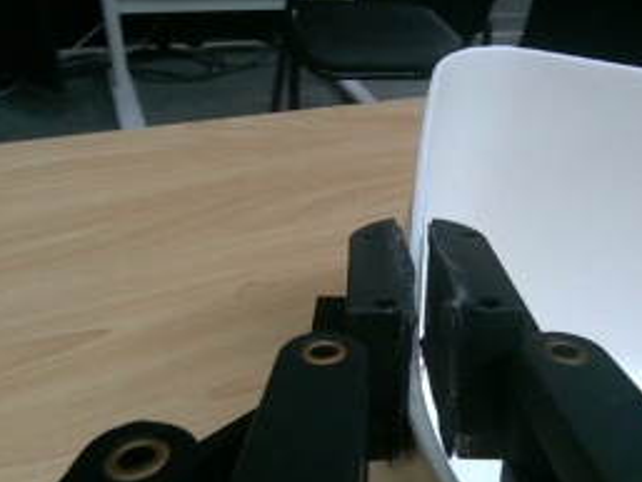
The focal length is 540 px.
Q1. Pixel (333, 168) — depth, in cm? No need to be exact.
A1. 40

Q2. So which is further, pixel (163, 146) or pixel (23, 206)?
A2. pixel (163, 146)

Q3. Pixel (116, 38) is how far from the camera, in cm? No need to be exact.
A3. 163

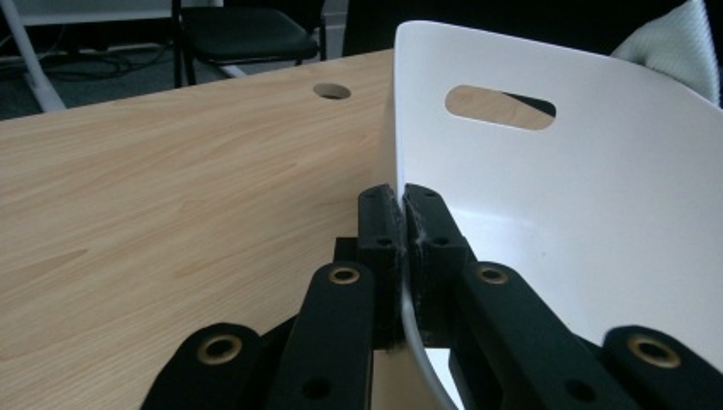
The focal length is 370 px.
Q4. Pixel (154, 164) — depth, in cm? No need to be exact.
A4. 32

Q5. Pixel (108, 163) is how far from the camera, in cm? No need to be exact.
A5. 31

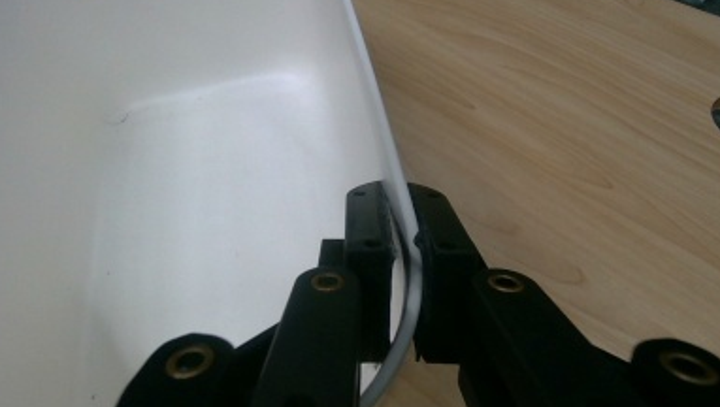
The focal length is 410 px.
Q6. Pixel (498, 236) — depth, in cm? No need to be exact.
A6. 24

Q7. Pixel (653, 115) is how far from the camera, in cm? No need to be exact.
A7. 27

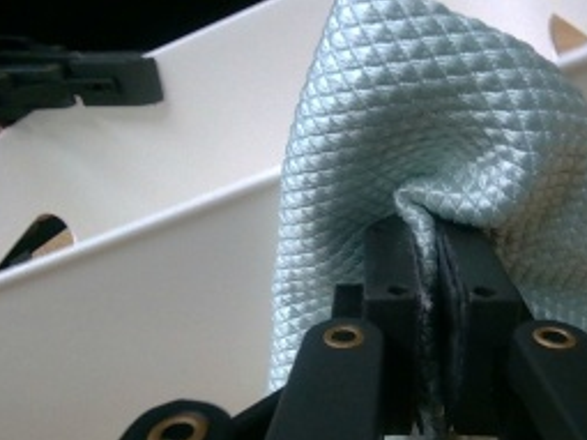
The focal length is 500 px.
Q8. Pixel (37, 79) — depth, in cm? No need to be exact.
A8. 27

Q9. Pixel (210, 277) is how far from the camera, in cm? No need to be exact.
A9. 11

